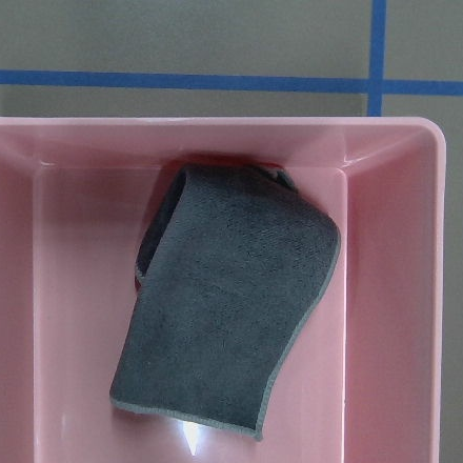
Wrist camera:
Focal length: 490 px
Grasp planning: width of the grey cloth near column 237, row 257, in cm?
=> 11.3 centimeters
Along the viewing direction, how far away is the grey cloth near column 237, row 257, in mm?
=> 309 millimeters
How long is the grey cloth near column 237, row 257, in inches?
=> 6.8 inches
